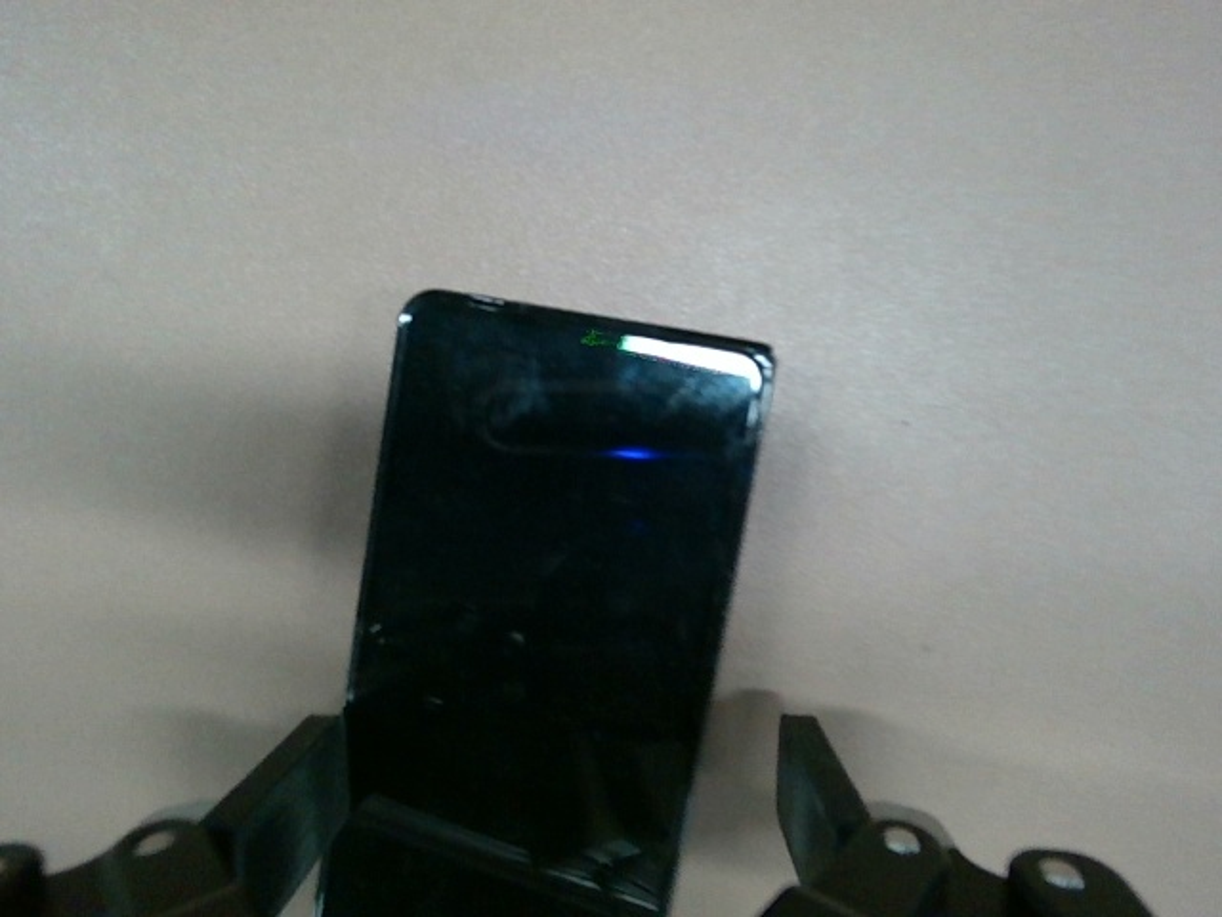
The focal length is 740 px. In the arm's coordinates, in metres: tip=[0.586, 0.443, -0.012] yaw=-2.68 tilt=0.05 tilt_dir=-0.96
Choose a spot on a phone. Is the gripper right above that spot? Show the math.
Phone: pixel (566, 469)
Going straight down, the gripper lands at: (567, 730)
Offset right in the picture ~ 0.003 m
Offset up in the picture ~ 0.060 m
Picture right, in the arm's axes = (cos(yaw), sin(yaw)) = (cos(-2.68), sin(-2.68)) = (-0.895, -0.445)
Picture up, in the arm's axes = (-sin(yaw), cos(yaw)) = (0.445, -0.895)
Move = offset right * picture right + offset up * picture up = 0.003 * (-0.895, -0.445) + 0.060 * (0.445, -0.895) = (0.024, -0.055) m
New position = tip + move = (0.586, 0.443) + (0.024, -0.055) = (0.610, 0.388) m
Distance to move = sqrt(0.024**2 + (-0.055)**2) = 0.060 m
Lined up (within 0.02 m)? 0.060 >= 0.02, so no
